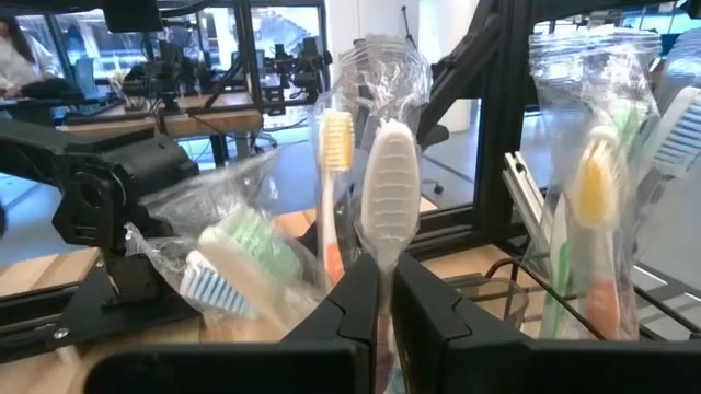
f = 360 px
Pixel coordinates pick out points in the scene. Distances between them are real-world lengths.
Going straight from the spot at (48, 292) to the spot at (66, 355) covers 9 centimetres.
The difference in camera distance, the spot at (48, 292) minus the spot at (317, 316), is 27 centimetres.
distance from the spot at (317, 316) to the spot at (83, 210) is roughly 27 centimetres
The depth of the spot at (520, 184) is 36 centimetres.
The real-world distance between the spot at (520, 184) and the spot at (152, 228) is approximately 34 centimetres.
